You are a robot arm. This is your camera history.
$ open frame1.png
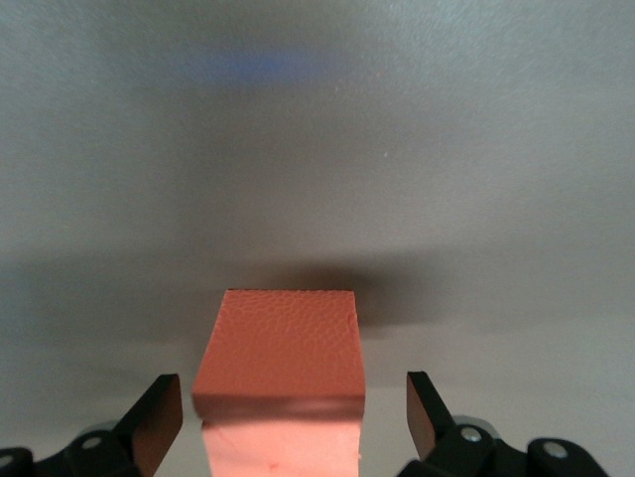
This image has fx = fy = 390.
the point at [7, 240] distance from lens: 16.4 centimeters.
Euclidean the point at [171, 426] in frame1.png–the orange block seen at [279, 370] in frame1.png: 4.7 centimeters.
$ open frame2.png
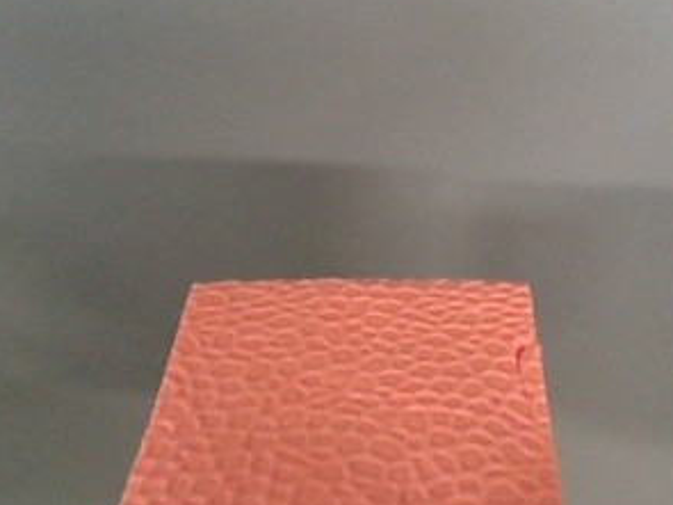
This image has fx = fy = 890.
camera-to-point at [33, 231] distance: 25.5 centimeters.
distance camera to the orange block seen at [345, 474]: 12.1 centimeters.
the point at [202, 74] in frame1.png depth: 13.3 centimeters.
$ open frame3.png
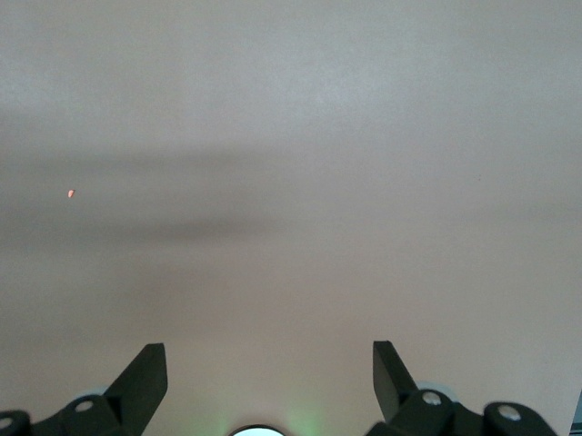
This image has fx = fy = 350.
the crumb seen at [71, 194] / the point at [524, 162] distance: 73.0 centimeters.
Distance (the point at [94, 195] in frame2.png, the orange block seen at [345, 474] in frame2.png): 15.0 centimeters.
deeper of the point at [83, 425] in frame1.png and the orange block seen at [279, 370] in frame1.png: The point at [83, 425] in frame1.png.
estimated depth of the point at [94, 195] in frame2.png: 24.7 centimeters.
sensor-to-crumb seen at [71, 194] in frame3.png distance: 54.0 centimeters.
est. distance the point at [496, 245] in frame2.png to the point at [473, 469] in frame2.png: 12.4 centimeters.
